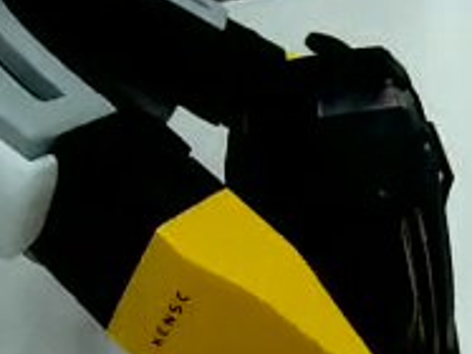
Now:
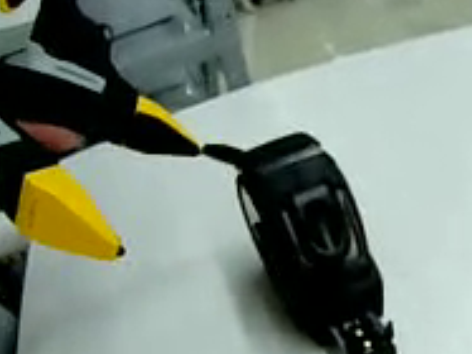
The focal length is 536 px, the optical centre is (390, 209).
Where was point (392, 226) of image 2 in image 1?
out of view
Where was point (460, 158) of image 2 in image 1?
out of view
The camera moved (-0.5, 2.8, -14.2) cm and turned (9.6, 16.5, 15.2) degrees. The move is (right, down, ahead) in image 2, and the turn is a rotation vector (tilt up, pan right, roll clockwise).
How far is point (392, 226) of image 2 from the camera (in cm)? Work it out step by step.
Match in image 1: out of view, so can't triangulate
Depth ≈ 34.1 cm
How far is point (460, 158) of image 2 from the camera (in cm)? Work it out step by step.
Match in image 1: out of view, so can't triangulate
Depth ≈ 39.7 cm
